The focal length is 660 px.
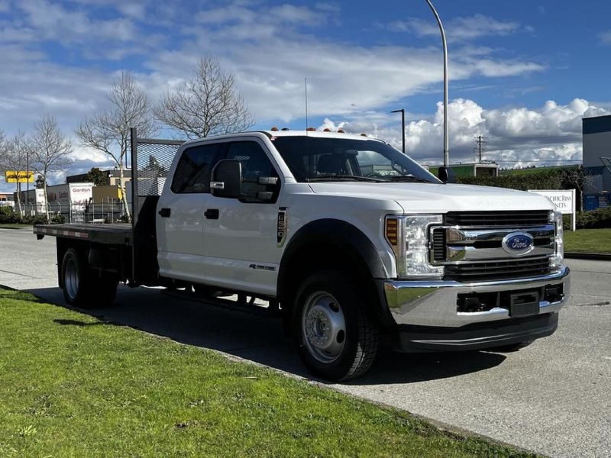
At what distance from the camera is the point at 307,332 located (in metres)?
5.61

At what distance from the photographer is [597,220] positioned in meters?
26.1

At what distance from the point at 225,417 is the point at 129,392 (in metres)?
0.92

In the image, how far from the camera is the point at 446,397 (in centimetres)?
500

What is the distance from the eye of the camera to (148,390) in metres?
4.75

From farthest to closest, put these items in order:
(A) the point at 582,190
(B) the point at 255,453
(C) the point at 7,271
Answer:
(A) the point at 582,190 → (C) the point at 7,271 → (B) the point at 255,453

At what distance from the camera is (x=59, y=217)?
174 feet

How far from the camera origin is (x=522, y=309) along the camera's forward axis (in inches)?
203

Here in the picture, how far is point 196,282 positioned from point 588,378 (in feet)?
13.0

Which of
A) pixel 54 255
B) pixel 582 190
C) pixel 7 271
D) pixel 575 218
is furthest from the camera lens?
pixel 582 190

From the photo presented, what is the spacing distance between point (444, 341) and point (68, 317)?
5.09m

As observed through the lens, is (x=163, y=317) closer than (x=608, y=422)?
No

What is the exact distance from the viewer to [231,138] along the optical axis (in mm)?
6930

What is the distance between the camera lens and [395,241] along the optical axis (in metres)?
4.89

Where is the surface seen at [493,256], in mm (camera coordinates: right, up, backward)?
(1442, -214, -5059)

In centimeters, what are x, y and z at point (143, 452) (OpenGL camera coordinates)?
(-89, -123, -363)

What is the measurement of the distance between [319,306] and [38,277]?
9.63 metres

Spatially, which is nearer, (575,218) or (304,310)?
(304,310)

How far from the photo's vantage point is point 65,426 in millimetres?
4023

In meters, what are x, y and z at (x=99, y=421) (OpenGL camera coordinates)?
(-1.28, -1.20, -4.09)

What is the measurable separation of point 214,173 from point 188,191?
0.85 metres

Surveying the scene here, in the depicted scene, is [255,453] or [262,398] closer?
[255,453]

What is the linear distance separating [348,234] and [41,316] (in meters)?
4.79
